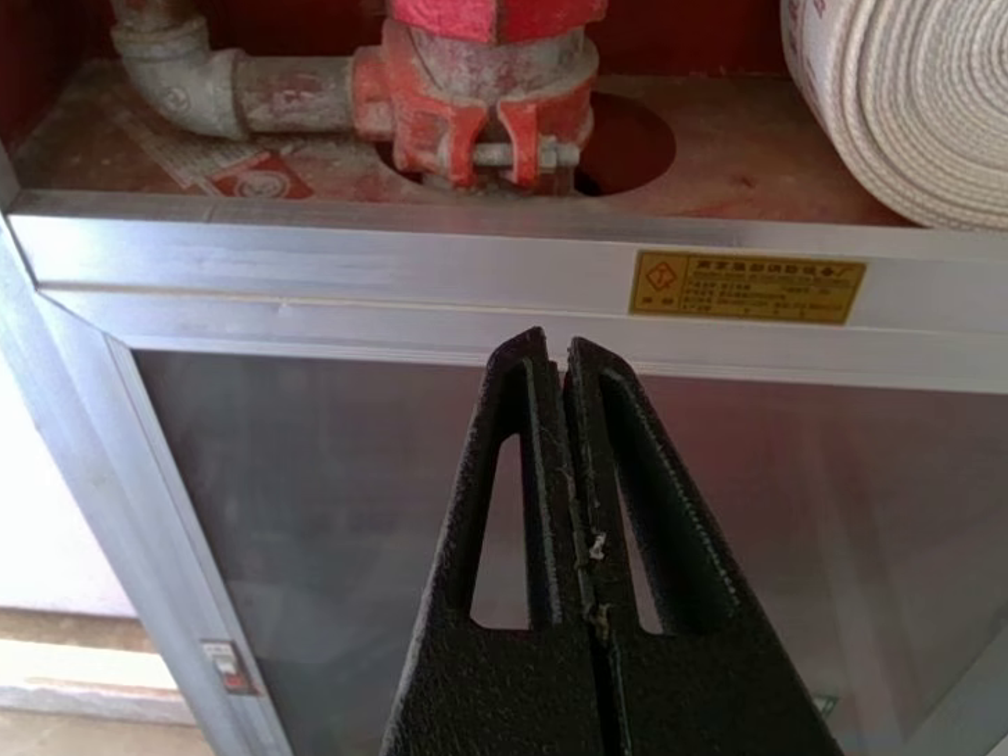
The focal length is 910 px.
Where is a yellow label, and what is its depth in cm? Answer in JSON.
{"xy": [728, 286], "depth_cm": 37.0}
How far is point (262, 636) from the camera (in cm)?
63.6
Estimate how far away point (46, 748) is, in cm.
117.7
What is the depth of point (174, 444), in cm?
48.4
